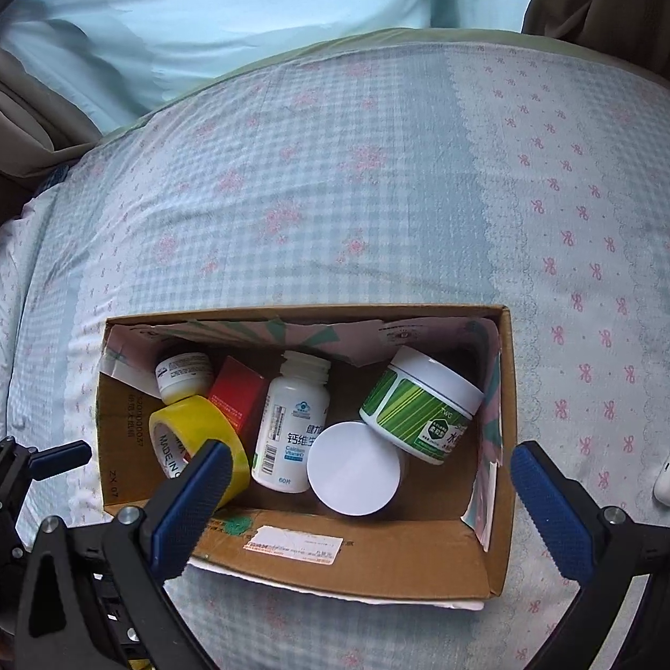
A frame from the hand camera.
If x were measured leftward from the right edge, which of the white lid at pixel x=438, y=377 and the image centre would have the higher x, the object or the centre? the centre
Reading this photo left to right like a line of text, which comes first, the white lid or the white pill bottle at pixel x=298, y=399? the white pill bottle
